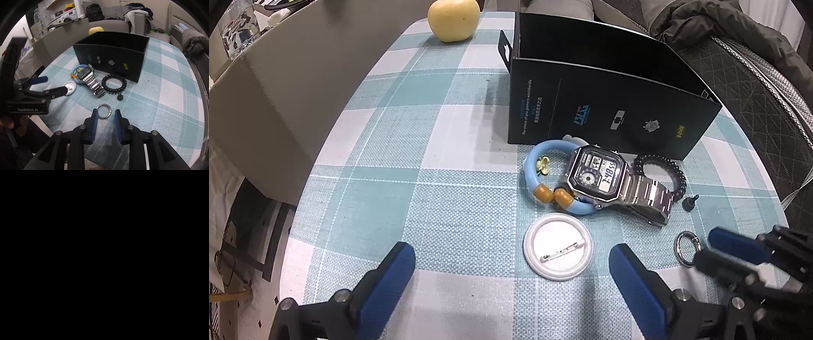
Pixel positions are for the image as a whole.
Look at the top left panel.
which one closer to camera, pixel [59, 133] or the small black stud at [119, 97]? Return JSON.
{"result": "pixel [59, 133]"}

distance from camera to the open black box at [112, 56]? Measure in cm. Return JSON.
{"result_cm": 14.7}

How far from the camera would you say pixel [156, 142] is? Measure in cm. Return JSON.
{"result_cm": 4.8}

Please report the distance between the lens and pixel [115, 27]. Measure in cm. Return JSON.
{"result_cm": 104.3}

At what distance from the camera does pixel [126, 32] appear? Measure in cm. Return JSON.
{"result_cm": 103.8}

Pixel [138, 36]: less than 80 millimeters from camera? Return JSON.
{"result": false}

